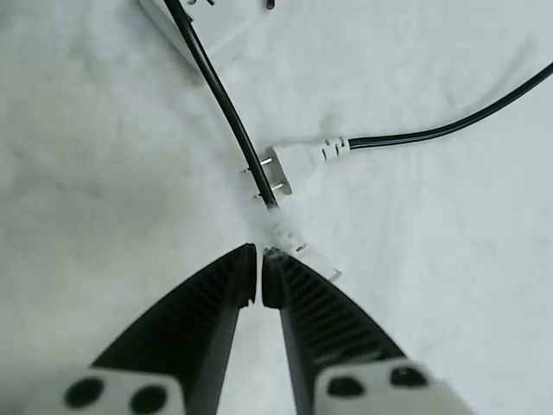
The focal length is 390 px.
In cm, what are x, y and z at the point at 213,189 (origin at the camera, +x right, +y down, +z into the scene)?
(-2.7, -0.6, 18.0)

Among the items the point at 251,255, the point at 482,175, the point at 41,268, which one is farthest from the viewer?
the point at 482,175

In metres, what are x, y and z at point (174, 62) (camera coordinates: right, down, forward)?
(-0.045, -0.064, 0.181)

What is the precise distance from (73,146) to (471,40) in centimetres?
19.7

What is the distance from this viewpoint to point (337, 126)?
0.19 meters

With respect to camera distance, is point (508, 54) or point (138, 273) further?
point (508, 54)

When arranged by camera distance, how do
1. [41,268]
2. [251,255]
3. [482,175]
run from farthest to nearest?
[482,175] → [41,268] → [251,255]

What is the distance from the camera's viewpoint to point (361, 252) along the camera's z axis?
18.6 cm

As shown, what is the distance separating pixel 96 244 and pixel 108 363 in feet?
0.34

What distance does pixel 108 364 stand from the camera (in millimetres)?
82

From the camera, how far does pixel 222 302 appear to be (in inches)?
4.12

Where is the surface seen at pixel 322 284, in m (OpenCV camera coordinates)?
(0.015, 0.024, 0.113)

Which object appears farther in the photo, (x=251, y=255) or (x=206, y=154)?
(x=206, y=154)

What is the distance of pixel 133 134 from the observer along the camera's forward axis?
0.583ft

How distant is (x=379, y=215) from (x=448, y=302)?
5.3 cm

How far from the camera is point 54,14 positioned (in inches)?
6.94

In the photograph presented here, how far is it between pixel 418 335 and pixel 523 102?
0.13 meters

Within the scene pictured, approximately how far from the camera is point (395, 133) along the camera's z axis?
7.48 inches

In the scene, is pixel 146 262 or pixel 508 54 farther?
pixel 508 54

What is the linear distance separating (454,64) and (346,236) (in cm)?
10.1

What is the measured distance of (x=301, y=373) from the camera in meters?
0.08

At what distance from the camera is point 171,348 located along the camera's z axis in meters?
0.09

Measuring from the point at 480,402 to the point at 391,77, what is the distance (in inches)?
6.36
